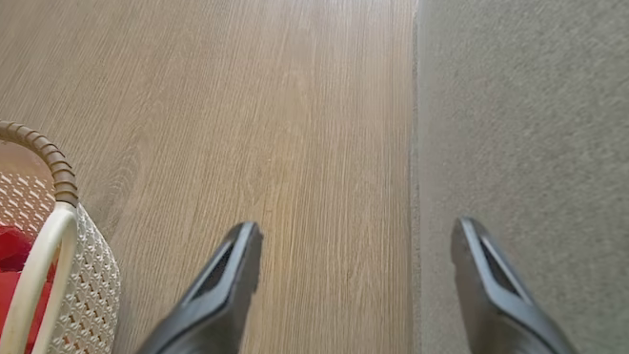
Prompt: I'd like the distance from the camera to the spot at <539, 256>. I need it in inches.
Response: 5.2

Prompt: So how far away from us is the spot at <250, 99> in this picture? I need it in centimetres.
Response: 49.5

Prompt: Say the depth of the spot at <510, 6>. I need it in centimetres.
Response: 17.1

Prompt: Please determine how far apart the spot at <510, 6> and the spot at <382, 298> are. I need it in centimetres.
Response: 27.7

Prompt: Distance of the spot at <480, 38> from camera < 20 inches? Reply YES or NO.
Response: YES.

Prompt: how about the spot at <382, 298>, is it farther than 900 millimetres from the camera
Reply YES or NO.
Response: NO.

